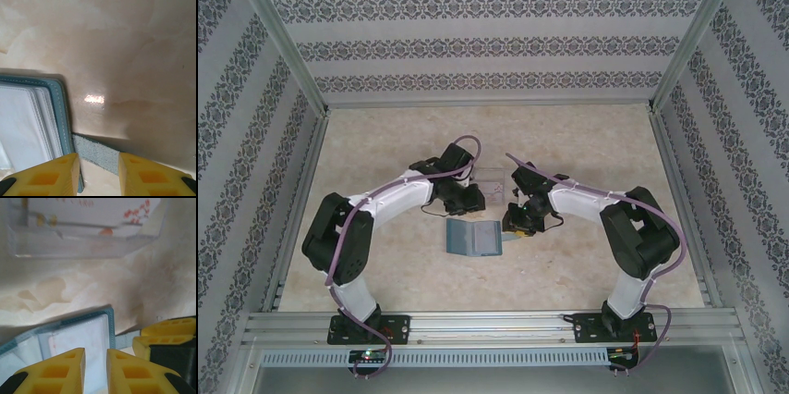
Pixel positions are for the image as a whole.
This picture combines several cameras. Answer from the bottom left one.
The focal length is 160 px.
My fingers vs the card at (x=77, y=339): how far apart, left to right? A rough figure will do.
18 millimetres left
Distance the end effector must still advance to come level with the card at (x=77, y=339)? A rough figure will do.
50 millimetres
